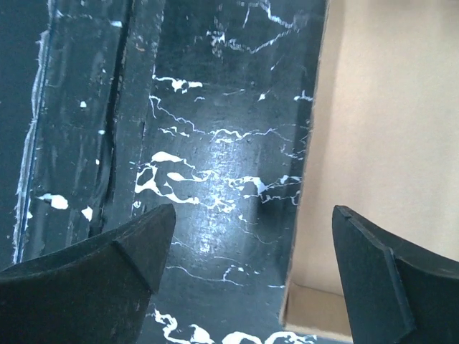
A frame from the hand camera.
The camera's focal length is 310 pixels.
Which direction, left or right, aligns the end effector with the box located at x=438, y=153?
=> My answer: right.
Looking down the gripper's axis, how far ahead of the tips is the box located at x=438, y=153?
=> Estimated 8.8 centimeters.
